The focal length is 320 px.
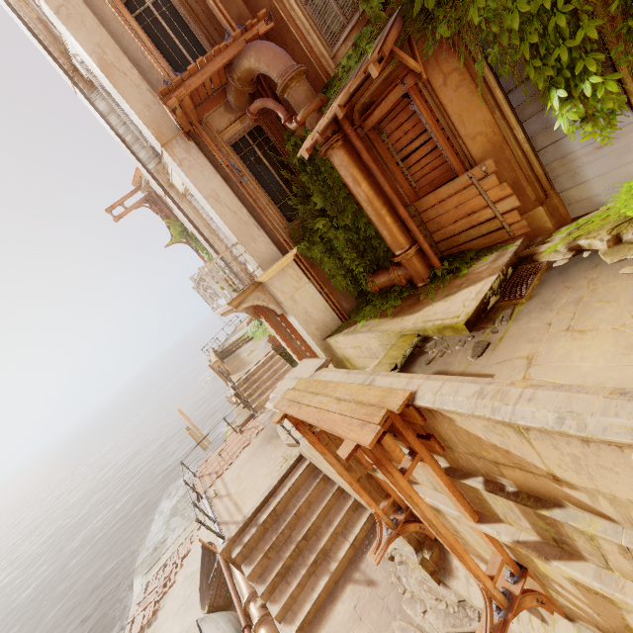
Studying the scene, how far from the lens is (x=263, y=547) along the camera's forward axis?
309 inches

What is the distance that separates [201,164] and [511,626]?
405 inches

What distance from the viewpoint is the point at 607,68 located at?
4379 mm

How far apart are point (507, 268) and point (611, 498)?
4391 millimetres

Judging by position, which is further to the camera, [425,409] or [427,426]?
[427,426]

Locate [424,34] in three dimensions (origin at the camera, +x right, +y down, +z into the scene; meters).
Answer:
(1.76, -4.59, 5.15)

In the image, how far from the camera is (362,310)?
8.56 metres

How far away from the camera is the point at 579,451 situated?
6.00 ft

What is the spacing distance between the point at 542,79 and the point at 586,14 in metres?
0.68

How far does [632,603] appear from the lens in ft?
7.23

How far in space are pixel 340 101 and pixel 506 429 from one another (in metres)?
5.25

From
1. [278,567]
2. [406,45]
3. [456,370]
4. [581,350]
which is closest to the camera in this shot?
[581,350]

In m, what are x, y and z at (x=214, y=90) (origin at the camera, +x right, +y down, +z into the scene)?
(-2.58, -5.70, 7.98)

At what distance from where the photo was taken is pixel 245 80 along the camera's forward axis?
685cm

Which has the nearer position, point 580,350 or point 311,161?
point 580,350

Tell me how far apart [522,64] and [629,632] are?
661 cm

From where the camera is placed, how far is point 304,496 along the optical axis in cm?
841

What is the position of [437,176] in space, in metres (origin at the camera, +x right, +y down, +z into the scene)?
(2.54, -2.93, 6.64)

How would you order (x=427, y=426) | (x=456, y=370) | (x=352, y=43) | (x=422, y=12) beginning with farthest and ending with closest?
(x=352, y=43) > (x=422, y=12) > (x=456, y=370) > (x=427, y=426)

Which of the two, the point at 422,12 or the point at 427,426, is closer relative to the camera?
the point at 427,426

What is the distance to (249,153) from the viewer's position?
8516mm

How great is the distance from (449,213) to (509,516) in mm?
5654

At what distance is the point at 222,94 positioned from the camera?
7488mm
